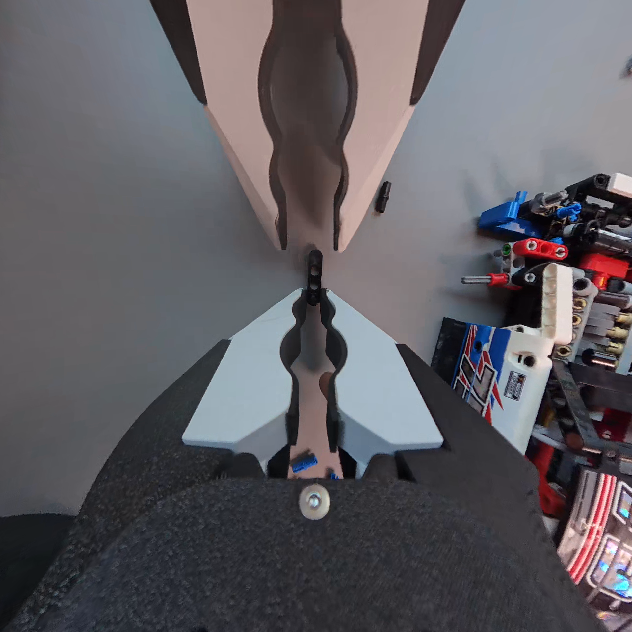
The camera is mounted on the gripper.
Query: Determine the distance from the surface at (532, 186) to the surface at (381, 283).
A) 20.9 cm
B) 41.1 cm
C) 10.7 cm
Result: C
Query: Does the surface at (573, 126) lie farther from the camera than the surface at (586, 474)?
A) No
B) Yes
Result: B
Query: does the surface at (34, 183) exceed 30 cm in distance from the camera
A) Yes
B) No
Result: B
